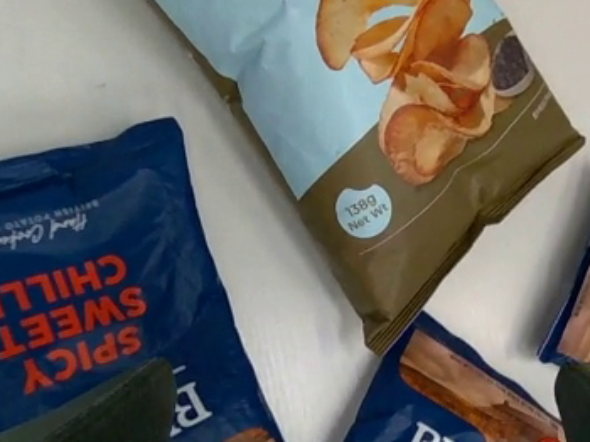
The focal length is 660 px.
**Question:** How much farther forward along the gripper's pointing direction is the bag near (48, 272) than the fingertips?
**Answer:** 10.3 cm

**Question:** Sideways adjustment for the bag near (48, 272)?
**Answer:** left 13.8 cm

